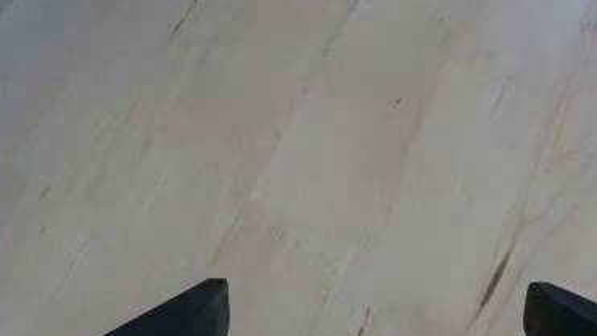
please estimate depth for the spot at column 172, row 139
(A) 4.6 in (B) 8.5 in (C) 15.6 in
B
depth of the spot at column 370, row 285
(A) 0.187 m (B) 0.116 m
A
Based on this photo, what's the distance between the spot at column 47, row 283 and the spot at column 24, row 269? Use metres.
0.011 m
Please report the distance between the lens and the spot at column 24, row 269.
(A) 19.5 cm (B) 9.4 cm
A
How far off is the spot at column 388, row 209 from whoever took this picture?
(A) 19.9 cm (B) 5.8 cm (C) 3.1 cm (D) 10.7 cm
A
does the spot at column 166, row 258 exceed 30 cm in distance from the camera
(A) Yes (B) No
B
